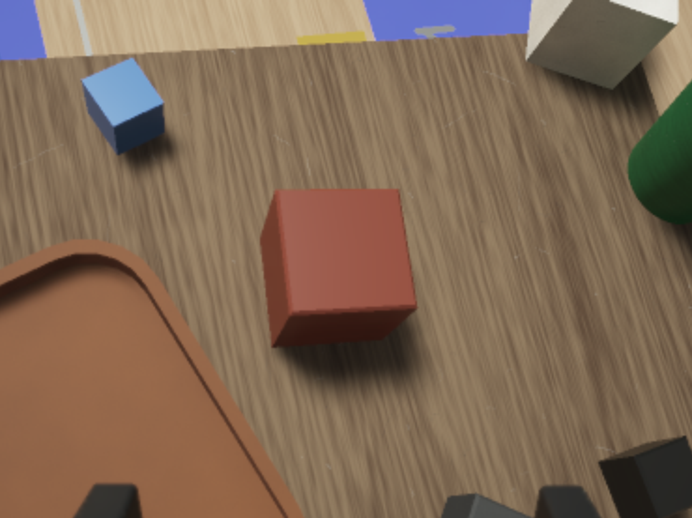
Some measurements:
**Question:** Find the left/right offset of the block seen at column 655, row 481 relative to the tips of the gripper. [mm] No need to be exact. Format: JSON Use signs: + is right.
**Answer:** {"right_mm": 129}

**Question:** To grab the tray seen at column 25, row 449, do I steer left or right? Format: JSON
**Answer:** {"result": "left"}

**Question:** Quick one: is the block seen at column 597, row 36 leftward of the tool tip? Format: JSON
**Answer:** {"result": false}

**Question:** need to line up on the block seen at column 124, row 105, how much each way
[mm] No need to be exact. Format: JSON Positive means right and up.
**Answer:** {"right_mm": -84, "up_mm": 59}

**Question:** Can you tell me the distance from the gripper's fingers to the block seen at column 335, row 266, in mm? No need to be exact. Format: JSON
**Answer:** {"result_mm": 120}

**Question:** How would the gripper need to translate, in its own coordinates, for its tips to touch the point at column 691, row 176, in mm? No need to be exact. Format: JSON Count right and up and forward as positive.
**Answer:** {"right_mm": 158, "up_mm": 25, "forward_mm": 197}

**Question:** Forward distance along the gripper's axis, fingertips to the block seen at column 597, row 36, in mm? No need to be exact. Format: JSON
**Answer:** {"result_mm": 247}

